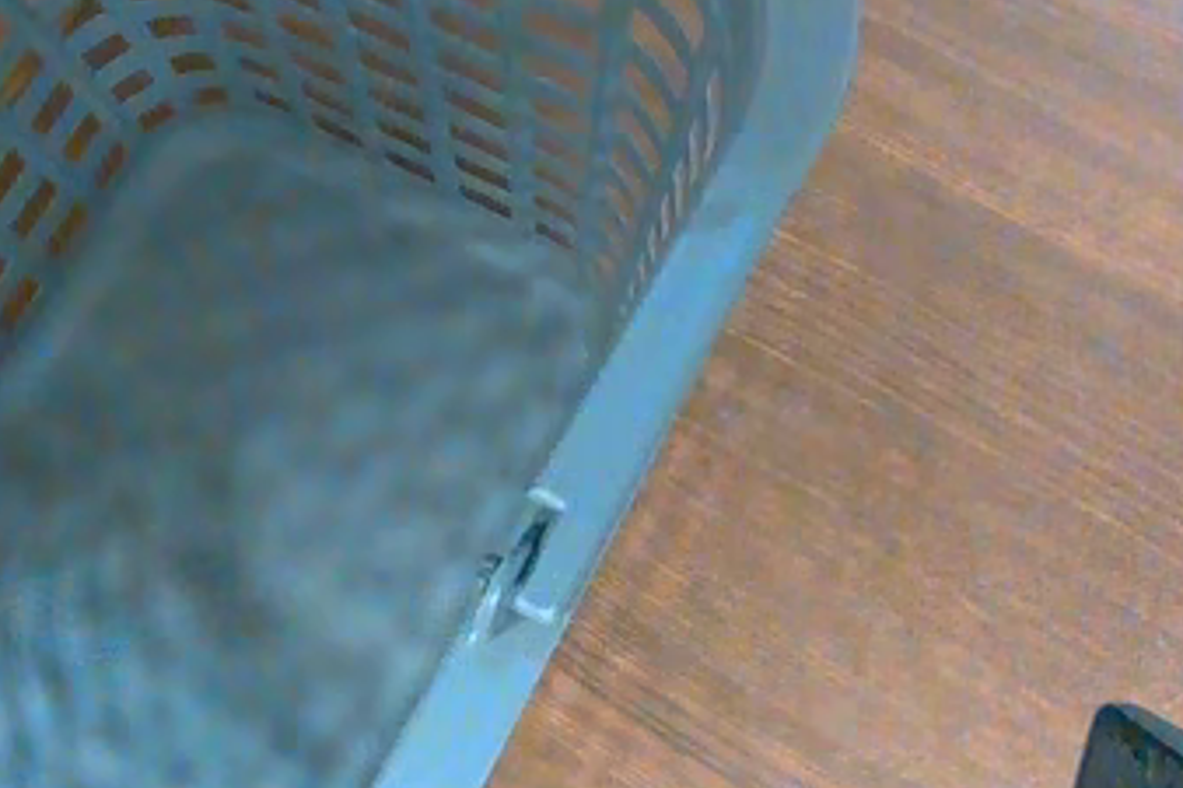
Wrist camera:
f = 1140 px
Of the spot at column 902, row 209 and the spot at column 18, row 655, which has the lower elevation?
the spot at column 902, row 209

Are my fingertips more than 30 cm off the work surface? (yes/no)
yes

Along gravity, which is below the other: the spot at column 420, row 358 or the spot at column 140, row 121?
the spot at column 420, row 358

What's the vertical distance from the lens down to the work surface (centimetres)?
48.2 cm

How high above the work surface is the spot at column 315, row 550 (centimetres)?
3.3 cm

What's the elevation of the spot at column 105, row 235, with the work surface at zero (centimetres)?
3.8 cm

